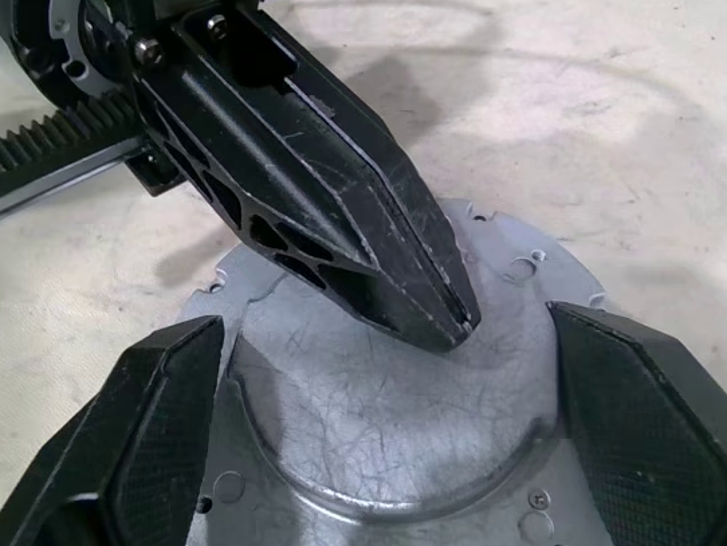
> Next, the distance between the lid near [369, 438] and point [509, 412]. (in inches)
about 1.0 in
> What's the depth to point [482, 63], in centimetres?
about 20.9 cm
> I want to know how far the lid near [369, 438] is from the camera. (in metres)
about 0.093 m
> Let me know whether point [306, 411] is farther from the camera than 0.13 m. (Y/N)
N
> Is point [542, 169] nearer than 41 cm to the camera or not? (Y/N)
Y
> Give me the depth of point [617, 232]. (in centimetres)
about 15.7 cm
